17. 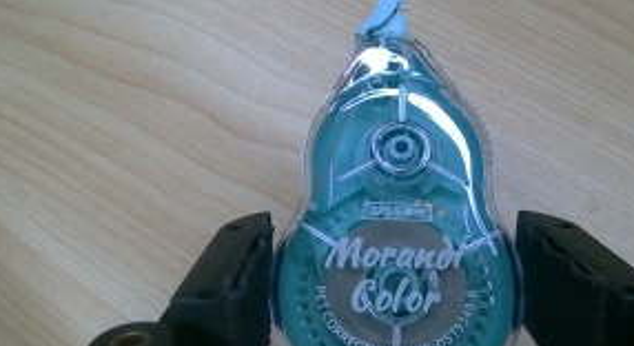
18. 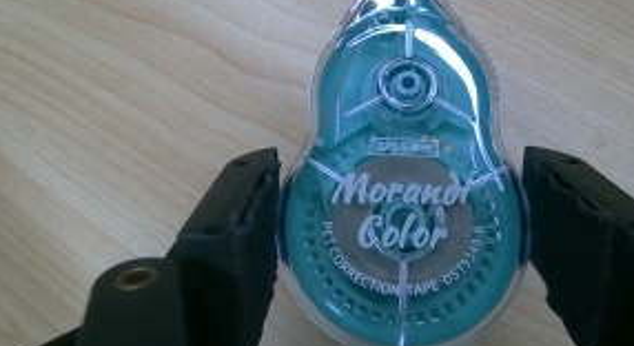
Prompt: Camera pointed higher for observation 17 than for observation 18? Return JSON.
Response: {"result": "yes"}

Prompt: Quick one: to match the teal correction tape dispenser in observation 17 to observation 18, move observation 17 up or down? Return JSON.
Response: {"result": "up"}

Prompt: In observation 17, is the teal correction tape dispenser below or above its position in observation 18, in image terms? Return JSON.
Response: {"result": "below"}

